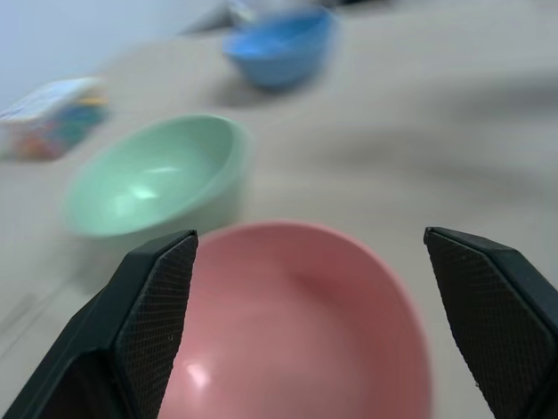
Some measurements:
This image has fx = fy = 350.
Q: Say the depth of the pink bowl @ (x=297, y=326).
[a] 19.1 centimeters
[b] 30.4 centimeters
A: a
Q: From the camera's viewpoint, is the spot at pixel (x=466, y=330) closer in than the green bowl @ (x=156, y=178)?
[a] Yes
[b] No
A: a
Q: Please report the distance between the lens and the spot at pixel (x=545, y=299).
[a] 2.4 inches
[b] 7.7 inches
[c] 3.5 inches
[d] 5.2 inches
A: a
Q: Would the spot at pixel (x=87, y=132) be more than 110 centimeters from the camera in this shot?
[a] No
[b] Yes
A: a
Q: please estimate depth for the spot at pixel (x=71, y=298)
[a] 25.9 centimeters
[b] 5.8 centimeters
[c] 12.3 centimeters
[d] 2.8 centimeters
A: a
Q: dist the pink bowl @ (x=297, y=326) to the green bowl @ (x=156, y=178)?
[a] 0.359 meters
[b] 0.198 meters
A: b
